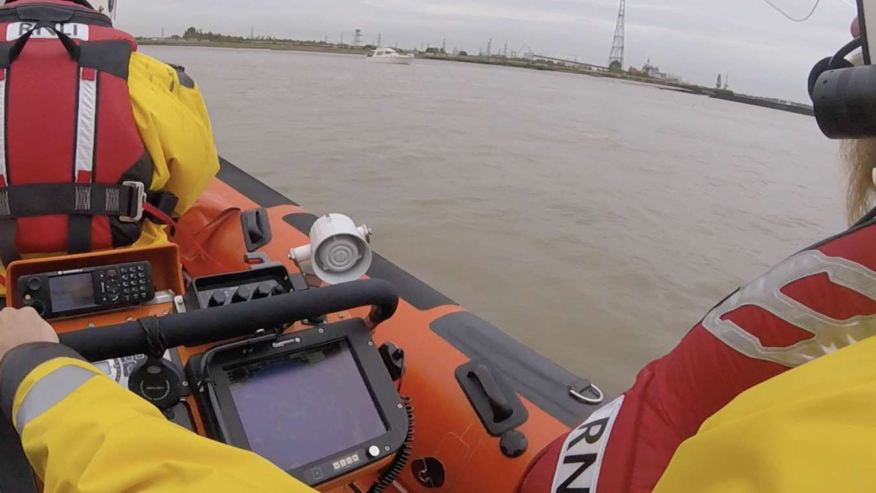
Say the depth of the spot at pixel (282, 398).
Answer: about 1.06m
In the actual world, the rubber grab handle at (84, 343) is how far from the red lifejacket at (49, 135)?
Answer: about 0.57m
What's farther from the viewpoint: the red lifejacket at (49, 135) or the rubber grab handle at (84, 343)?
Answer: the red lifejacket
camera to the spot at pixel (269, 346) distance pls
Answer: about 1.08m
depth from camera for the spot at pixel (30, 81)
Answer: about 1.38m
How much distance lies between the spot at pixel (103, 84) and the spot at pixel (282, 398), point to point?
Answer: about 0.69m
camera to the spot at pixel (103, 84) distance pls
Answer: about 1.42m
